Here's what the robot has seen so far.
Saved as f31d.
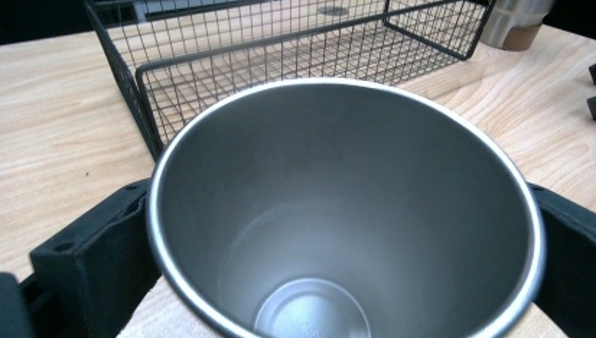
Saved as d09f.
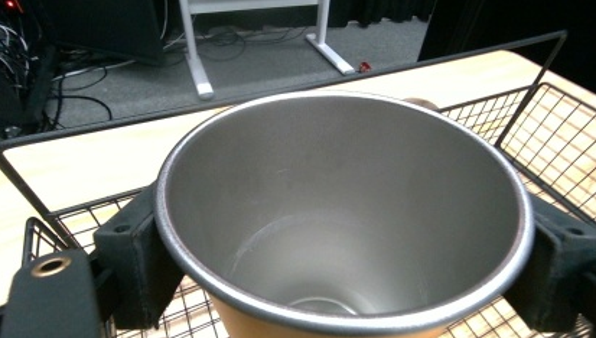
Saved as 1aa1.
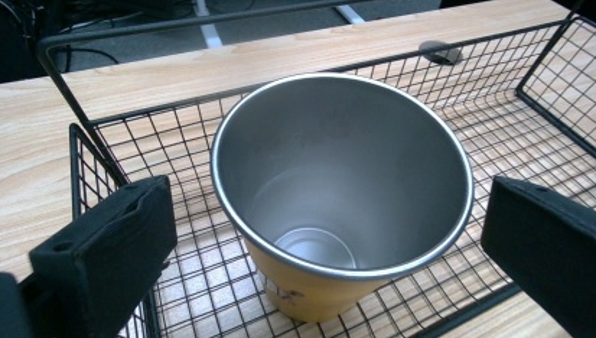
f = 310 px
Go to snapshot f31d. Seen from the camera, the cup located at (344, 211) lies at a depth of 4.8 in.
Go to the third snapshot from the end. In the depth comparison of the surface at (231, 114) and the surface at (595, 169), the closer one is the surface at (231, 114).
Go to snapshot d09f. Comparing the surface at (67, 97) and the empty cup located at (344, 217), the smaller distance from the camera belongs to the empty cup located at (344, 217).
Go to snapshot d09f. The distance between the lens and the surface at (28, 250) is 5.1 in.
